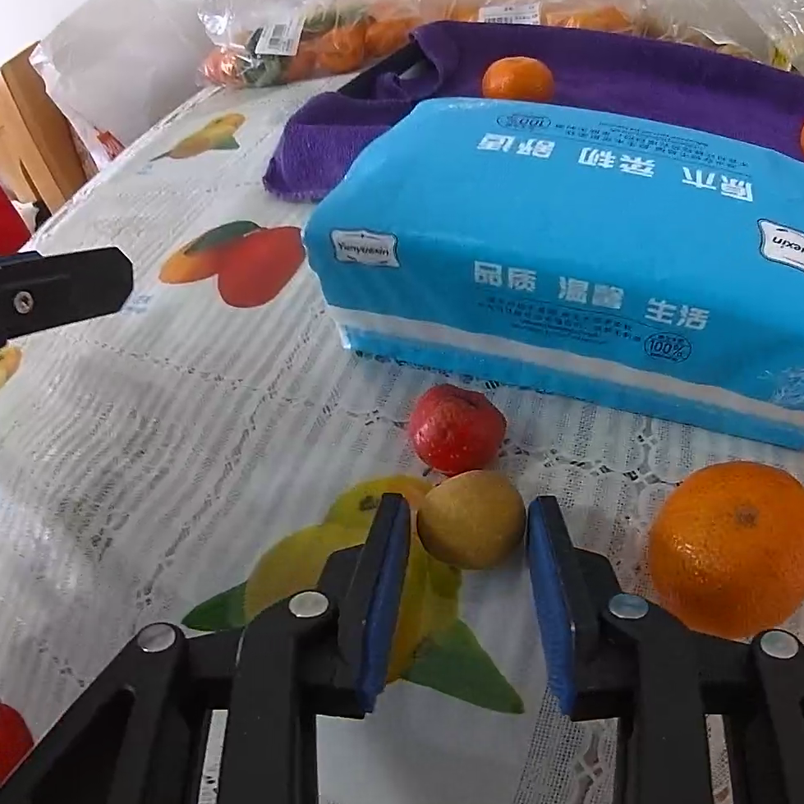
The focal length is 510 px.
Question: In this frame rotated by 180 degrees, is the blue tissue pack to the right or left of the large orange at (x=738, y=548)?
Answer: right

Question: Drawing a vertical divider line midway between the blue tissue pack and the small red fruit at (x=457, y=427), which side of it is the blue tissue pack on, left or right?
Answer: right

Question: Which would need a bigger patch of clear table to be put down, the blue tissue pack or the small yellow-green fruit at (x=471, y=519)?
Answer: the blue tissue pack

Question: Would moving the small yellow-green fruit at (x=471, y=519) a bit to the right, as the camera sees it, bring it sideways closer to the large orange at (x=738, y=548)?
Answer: yes

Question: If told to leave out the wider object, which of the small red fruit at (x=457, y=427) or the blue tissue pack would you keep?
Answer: the small red fruit

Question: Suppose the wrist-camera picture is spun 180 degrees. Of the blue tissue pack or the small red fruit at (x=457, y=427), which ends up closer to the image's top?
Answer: the small red fruit

